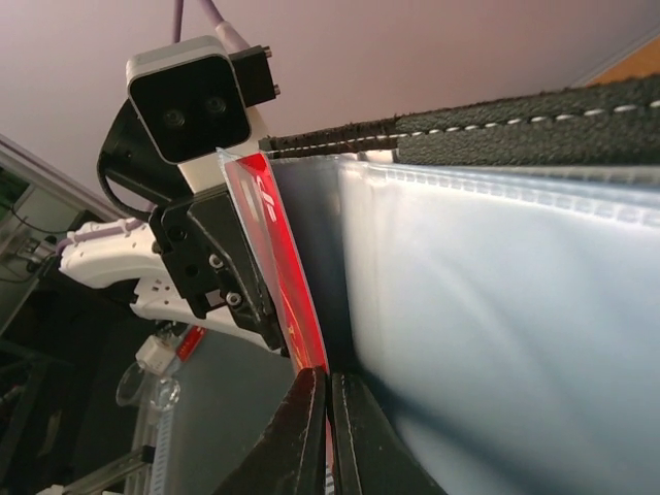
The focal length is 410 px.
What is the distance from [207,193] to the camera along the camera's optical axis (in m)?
0.19

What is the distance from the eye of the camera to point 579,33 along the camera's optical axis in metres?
0.63

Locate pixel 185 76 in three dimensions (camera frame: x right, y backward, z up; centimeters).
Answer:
(-5.6, -16.0, 6.7)

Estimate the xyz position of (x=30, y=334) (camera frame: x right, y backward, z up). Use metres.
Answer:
(-3.120, -4.218, -0.947)

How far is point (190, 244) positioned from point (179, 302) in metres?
0.33

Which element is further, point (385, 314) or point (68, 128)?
point (68, 128)

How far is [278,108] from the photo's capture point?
0.65 m

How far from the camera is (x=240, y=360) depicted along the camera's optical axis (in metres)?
0.77

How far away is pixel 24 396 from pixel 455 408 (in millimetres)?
4079

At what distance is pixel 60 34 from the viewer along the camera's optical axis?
535 millimetres

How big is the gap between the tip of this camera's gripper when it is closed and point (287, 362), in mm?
624

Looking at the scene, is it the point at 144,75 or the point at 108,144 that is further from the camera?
the point at 108,144

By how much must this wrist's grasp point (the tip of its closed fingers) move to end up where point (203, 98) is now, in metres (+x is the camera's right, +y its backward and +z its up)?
(-0.052, -0.073, 0.095)

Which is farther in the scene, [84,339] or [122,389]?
[84,339]

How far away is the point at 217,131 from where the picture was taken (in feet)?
0.59

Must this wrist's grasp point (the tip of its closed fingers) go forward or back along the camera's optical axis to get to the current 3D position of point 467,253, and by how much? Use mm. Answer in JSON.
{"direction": "back", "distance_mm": 22}

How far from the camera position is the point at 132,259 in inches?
14.92

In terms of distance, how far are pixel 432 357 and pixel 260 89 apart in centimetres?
14.2

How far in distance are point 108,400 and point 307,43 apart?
3017mm

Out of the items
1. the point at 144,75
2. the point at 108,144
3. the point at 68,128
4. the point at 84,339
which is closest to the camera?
the point at 144,75

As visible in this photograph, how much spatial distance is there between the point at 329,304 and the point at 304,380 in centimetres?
2.9

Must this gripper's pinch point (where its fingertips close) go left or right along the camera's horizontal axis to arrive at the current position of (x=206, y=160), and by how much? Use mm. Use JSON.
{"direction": "left", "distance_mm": 58}

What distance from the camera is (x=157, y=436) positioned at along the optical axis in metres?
0.80

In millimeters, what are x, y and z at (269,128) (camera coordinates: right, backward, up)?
(-95, -670, 192)

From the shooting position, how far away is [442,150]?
71mm

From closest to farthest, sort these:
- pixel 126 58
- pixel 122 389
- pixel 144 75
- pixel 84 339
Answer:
pixel 144 75 < pixel 126 58 < pixel 122 389 < pixel 84 339

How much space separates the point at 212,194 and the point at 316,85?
50.0cm
